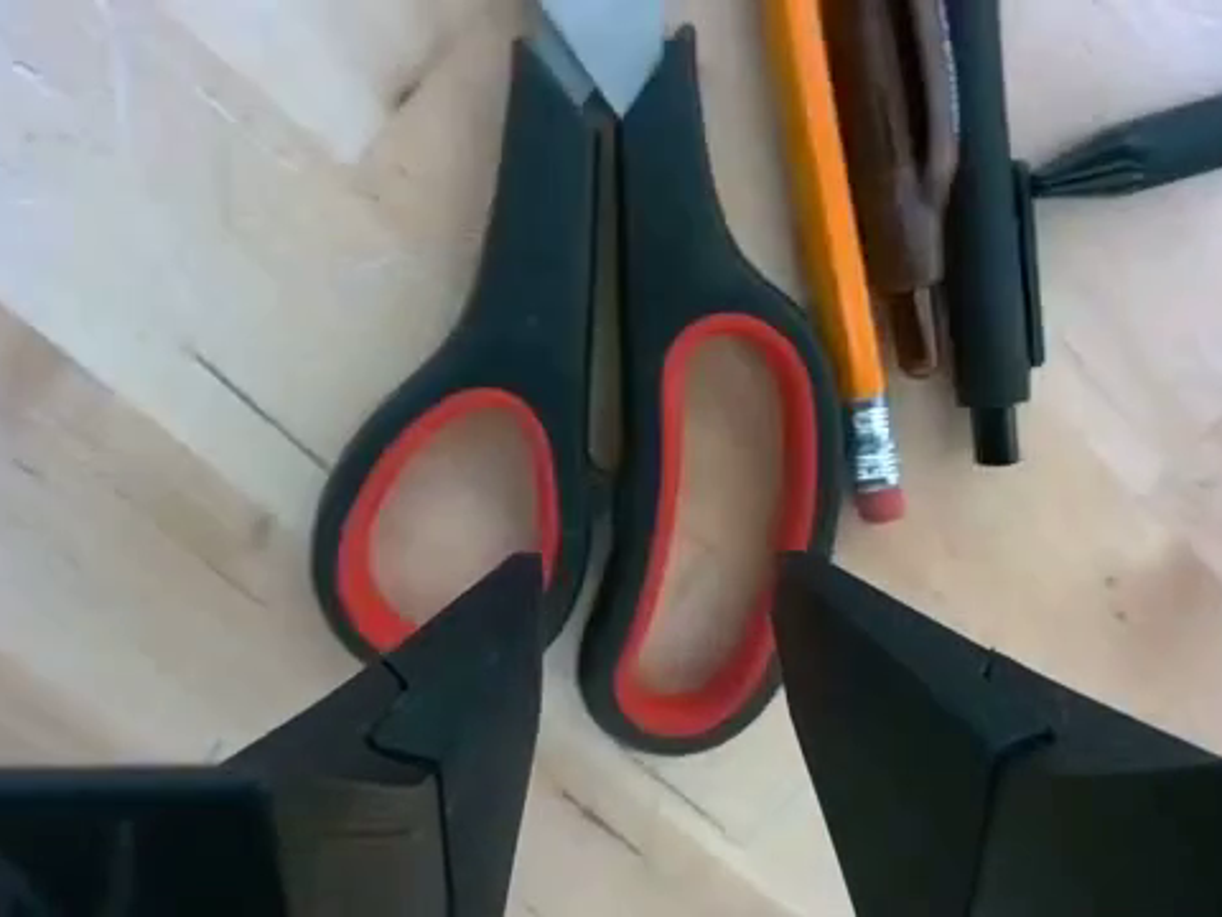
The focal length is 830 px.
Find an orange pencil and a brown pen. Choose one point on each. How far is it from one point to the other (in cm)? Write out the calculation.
Orange pencil: at (821, 189), depth ~ 11.2 cm
Brown pen: at (899, 87), depth ~ 11.0 cm
Gap in the image plane ~ 1.7 cm
Depth gap = 11.2 - 11.0 = 0.2 cm
Distance = sqrt(gap in the image plane**2 + depth gap**2) = sqrt(1.7**2 + 0.2**2) = 1.7 cm
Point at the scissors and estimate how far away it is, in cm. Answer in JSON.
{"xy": [607, 207], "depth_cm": 11.6}
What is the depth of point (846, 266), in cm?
11.4
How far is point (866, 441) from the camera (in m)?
0.120
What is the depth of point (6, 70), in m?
0.110
